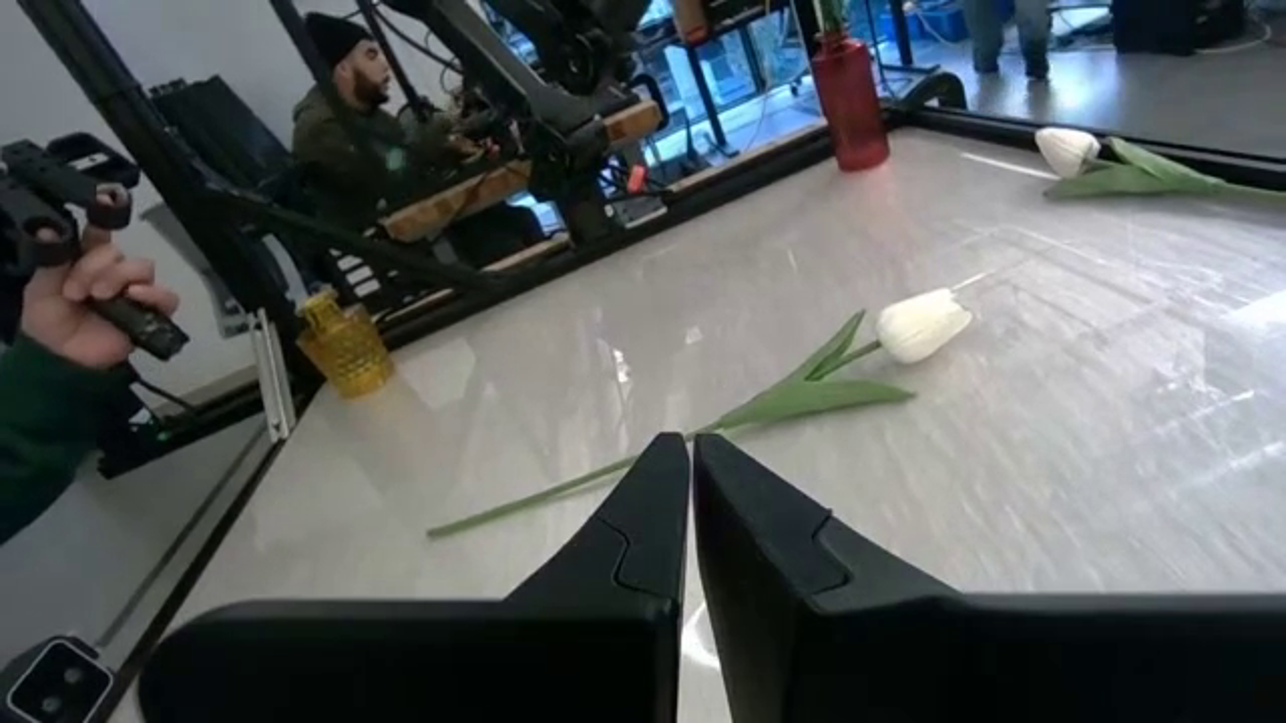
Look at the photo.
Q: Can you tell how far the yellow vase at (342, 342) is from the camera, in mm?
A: 637 millimeters.
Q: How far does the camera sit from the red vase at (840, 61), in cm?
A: 59.6 centimeters.
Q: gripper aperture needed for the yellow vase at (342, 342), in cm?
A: 6.6 centimeters.
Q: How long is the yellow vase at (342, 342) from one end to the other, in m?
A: 0.108 meters.
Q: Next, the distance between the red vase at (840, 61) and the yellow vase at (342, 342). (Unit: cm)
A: 54.4 centimeters.
